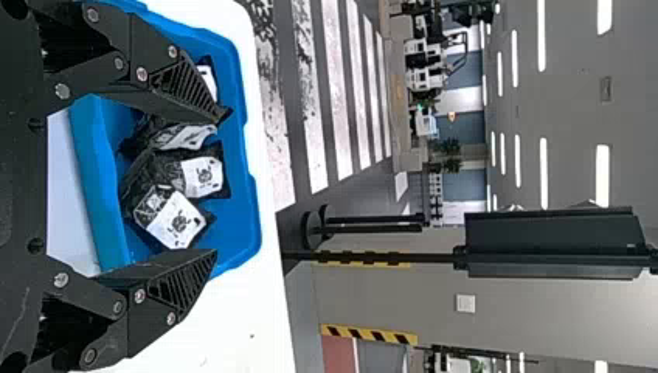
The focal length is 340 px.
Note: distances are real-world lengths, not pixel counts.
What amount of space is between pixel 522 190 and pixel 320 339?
241.95 inches

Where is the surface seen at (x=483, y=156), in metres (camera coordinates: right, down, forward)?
(5.148, -0.973, 11.192)

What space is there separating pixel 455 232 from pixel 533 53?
492.5cm

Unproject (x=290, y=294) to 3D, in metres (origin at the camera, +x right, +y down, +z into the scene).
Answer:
(-0.274, 0.778, 2.390)

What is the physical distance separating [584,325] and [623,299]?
278 millimetres

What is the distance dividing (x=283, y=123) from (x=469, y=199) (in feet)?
34.48

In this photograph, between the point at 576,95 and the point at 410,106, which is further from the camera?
the point at 410,106

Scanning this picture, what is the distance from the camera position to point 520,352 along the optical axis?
2289 mm

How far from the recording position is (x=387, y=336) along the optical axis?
2.61 m

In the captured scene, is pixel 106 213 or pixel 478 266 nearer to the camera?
pixel 106 213

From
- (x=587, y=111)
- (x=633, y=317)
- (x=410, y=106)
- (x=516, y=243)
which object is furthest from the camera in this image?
(x=410, y=106)

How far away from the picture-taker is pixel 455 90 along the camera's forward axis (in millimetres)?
10908

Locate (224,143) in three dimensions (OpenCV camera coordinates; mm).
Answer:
(-158, -63, 505)

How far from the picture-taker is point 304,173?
2735mm

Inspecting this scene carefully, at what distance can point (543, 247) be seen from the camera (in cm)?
153.8

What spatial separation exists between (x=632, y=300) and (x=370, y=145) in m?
3.43

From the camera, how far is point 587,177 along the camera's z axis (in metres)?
4.03

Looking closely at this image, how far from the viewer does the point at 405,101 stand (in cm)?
735.6

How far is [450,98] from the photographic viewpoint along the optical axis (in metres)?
10.99

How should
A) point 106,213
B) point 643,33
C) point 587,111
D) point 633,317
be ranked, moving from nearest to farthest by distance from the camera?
point 106,213
point 633,317
point 643,33
point 587,111

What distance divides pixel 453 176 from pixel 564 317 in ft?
32.55

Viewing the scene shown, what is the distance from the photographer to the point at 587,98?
3.95 metres
